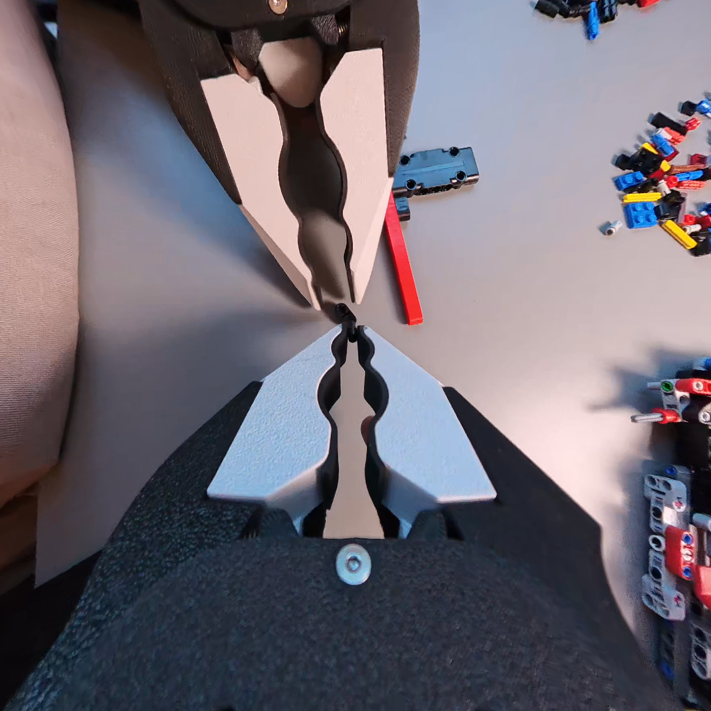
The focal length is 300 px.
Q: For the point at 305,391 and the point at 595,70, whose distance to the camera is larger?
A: the point at 595,70
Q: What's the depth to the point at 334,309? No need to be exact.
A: roughly 7 inches
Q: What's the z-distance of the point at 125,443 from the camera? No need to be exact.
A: roughly 6 inches
